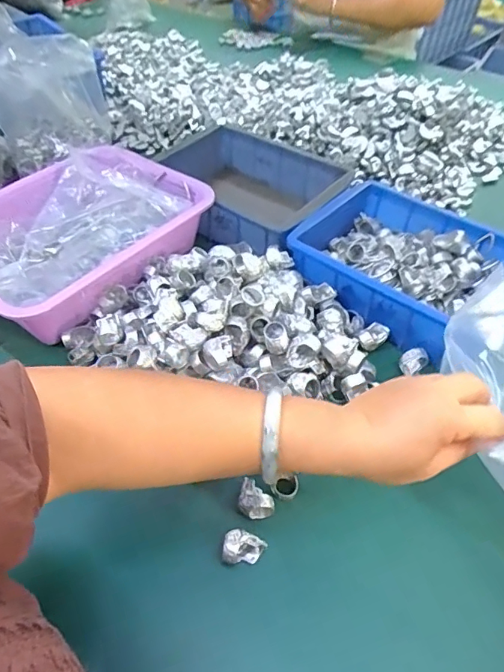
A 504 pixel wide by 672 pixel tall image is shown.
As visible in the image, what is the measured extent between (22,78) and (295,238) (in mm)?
422

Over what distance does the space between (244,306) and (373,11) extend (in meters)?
0.99

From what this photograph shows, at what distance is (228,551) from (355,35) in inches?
48.72

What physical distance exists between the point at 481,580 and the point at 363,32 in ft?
3.99

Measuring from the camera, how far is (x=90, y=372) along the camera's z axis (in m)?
0.30

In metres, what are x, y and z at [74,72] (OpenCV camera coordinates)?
(-0.242, -0.354, 0.677)

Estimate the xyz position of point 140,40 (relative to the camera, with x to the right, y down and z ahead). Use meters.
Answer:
(-0.262, -0.677, 1.169)

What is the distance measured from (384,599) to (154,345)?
302 mm

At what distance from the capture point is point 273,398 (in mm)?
319

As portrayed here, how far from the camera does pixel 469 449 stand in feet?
1.06

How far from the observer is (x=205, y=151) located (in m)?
0.75

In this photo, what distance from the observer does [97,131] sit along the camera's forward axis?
2.358 feet

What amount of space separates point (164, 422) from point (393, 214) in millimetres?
474

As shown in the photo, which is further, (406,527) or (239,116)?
(239,116)

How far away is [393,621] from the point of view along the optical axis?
34.9 centimetres

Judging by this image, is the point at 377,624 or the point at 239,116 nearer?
the point at 377,624

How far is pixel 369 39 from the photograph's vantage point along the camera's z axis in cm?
121.7

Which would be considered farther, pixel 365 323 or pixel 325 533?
pixel 365 323

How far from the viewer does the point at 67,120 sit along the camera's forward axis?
0.72 meters

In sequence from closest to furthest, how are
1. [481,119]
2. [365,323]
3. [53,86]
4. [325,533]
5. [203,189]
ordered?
[325,533] → [365,323] → [203,189] → [53,86] → [481,119]

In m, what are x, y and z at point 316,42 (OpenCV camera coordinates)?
(0.142, -0.654, 1.155)

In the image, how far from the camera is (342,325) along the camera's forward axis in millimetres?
515

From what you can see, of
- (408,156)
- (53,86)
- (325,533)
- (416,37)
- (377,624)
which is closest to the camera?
(377,624)
